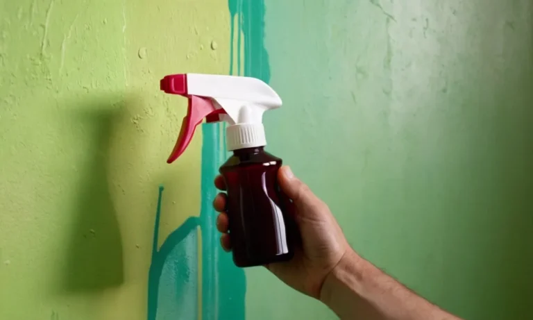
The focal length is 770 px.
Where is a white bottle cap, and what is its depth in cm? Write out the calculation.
Pixel: (245, 136)
Endpoints: (225, 138), (264, 134)
Apparent size = √((264 - 225)² + (138 - 134)²) = 39 px
True size ≈ 3.5 cm
Depth = focal length × true size / apparent size = 770 × 3.5 / 39 = 69.1 cm
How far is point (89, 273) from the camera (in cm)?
70.1
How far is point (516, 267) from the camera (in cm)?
97.2
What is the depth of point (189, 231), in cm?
75.3
